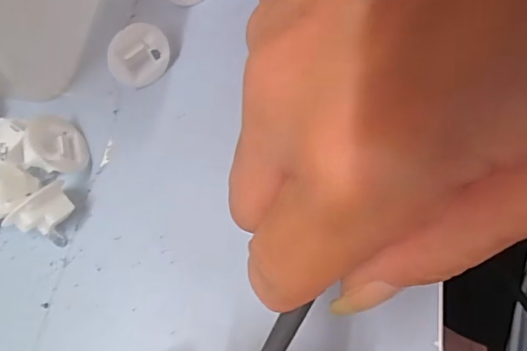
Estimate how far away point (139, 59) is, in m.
0.254
